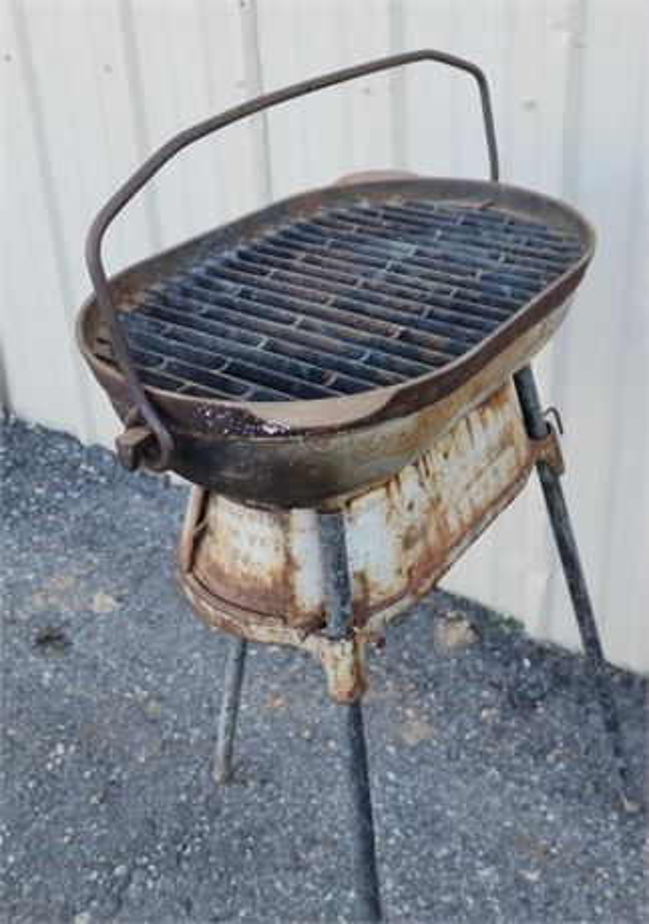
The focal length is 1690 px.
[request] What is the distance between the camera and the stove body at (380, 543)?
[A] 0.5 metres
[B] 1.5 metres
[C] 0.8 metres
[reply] B
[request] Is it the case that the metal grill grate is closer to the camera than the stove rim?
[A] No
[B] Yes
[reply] A
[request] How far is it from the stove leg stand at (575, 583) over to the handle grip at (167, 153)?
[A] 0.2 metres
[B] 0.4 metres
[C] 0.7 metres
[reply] C
